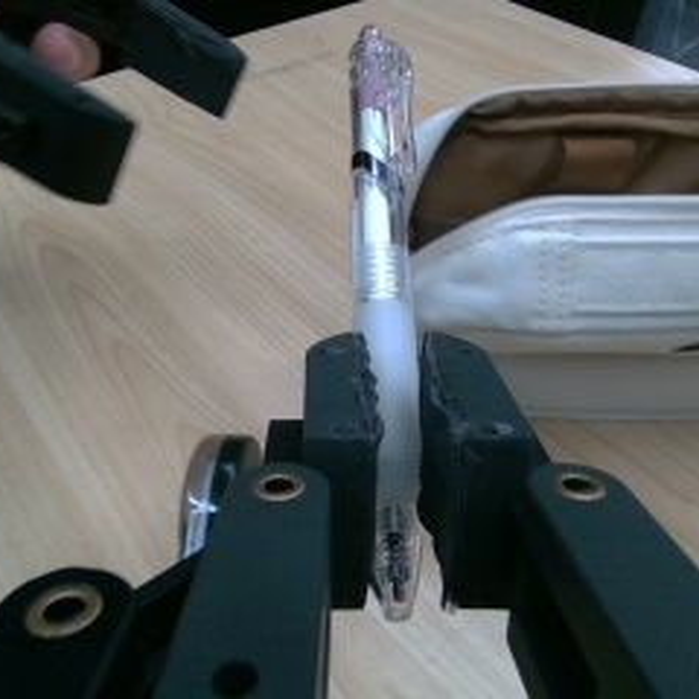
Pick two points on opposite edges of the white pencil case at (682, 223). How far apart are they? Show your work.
True span ≈ 12.0 cm
Endpoints: (682, 85), (682, 415)
Span in the image = 415 − 85 = 330 px
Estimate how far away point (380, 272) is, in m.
0.10
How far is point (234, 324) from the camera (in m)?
0.29
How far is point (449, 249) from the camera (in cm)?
17.7
